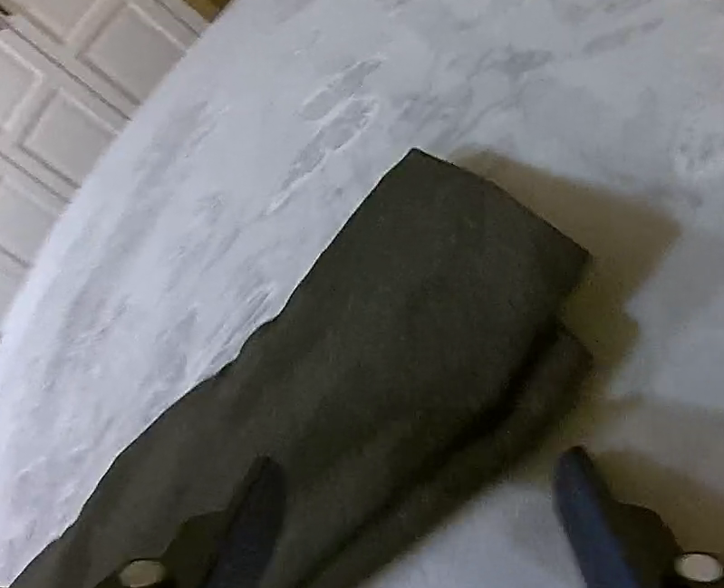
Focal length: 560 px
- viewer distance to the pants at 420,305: 15.0 cm
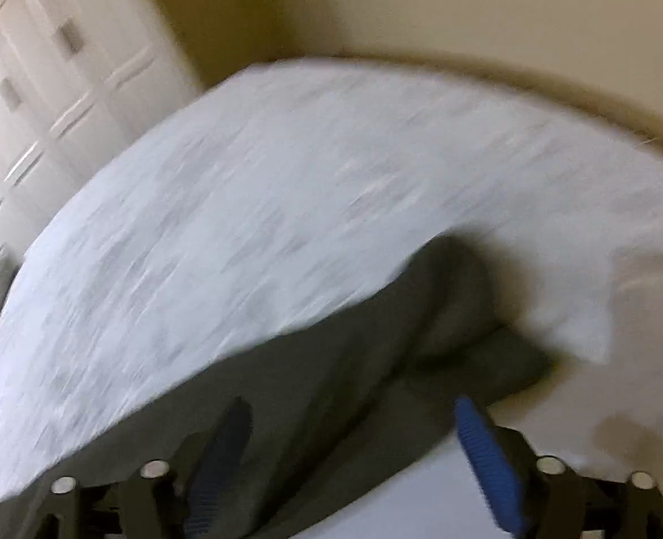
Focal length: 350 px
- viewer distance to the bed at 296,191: 38.0 cm
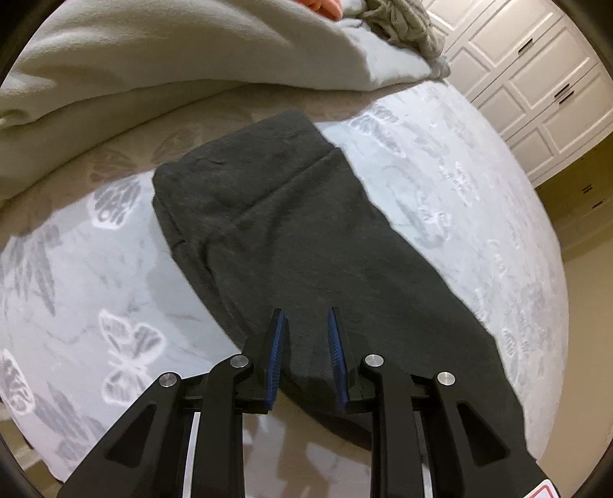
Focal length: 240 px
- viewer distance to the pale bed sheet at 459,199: 32.9 cm
